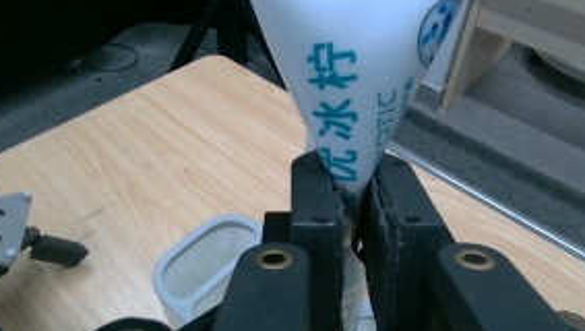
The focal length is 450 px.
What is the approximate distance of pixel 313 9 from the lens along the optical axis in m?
0.07

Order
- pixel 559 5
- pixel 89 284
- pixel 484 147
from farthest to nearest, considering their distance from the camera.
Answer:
pixel 484 147 > pixel 559 5 > pixel 89 284

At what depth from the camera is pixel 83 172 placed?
0.48m

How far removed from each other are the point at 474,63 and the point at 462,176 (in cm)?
46.8

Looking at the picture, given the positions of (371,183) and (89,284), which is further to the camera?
(89,284)

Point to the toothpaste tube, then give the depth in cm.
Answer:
(356, 44), 7.2 cm

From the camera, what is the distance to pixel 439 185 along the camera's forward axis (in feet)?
1.59

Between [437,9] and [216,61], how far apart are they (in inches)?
23.62

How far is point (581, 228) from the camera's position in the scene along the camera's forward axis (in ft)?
3.96

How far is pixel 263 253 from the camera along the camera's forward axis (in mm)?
72

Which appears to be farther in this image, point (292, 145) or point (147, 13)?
point (147, 13)

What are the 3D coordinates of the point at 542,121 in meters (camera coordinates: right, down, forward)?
(0.873, -0.155, 1.529)

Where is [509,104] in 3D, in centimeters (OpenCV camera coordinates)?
(78.4, -22.0, 158.8)

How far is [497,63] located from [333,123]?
193.4 cm

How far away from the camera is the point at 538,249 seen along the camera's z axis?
1.408ft

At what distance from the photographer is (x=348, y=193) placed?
94 mm

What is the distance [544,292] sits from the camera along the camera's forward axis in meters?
0.40

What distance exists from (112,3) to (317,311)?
164.1 cm
